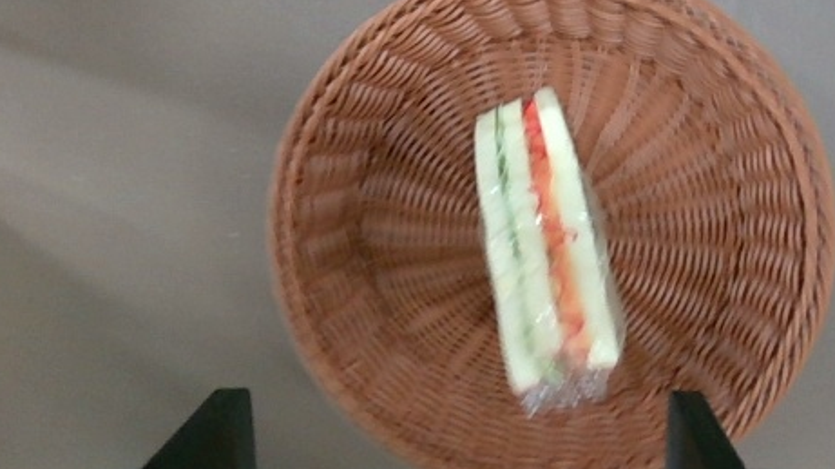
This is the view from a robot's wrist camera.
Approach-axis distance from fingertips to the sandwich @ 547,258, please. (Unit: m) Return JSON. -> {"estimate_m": 0.15}
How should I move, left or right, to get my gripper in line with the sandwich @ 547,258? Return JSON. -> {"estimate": "right"}
